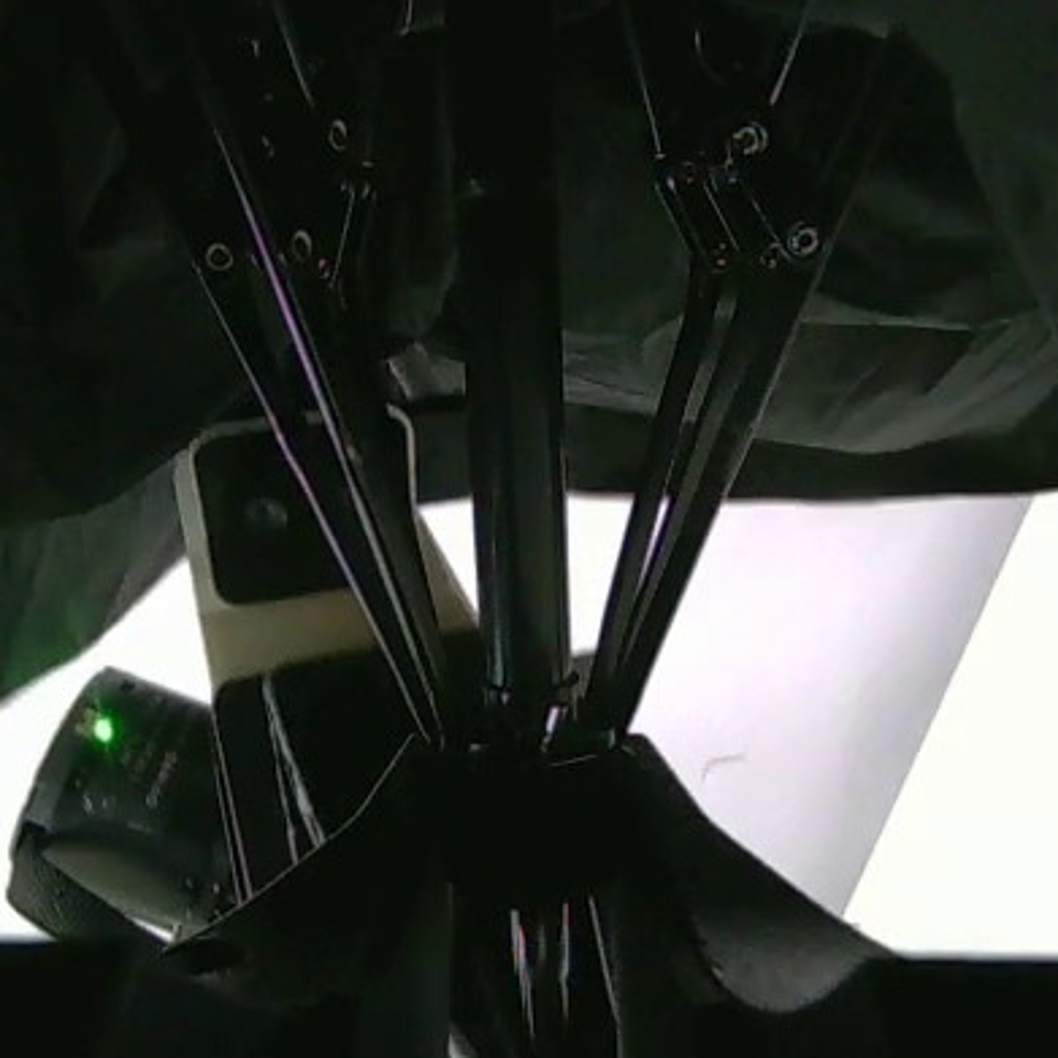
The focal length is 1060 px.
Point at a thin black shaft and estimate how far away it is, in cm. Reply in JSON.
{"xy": [496, 12], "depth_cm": 10.3}
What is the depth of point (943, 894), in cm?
67.0
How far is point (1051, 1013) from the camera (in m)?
0.033
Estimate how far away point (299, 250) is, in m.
0.121
